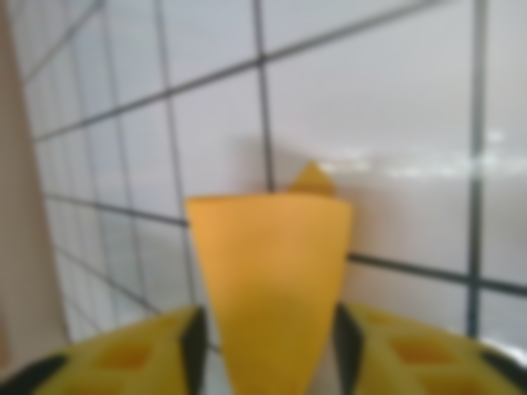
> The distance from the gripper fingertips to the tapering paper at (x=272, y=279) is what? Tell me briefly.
The Euclidean distance from the gripper fingertips to the tapering paper at (x=272, y=279) is 7.1 centimetres.
